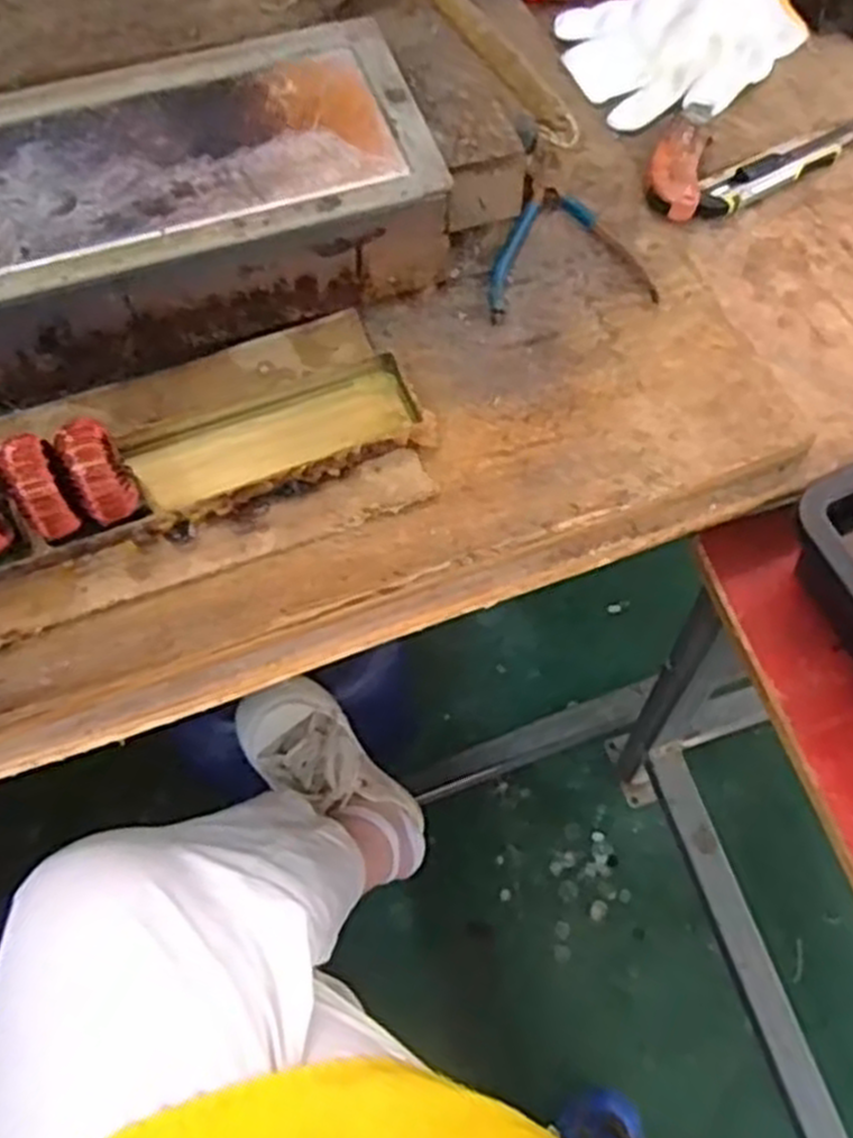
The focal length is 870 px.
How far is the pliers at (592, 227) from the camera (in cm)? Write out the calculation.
Edge pixels: (485, 290), (658, 290)
Actual size parallel to the image plane ≈ 11.6 cm
Size in the image = 658 - 485 = 173 px
Distance = focal length × actual size / size in the image = 870 × 11.6 / 173 = 58.3 cm
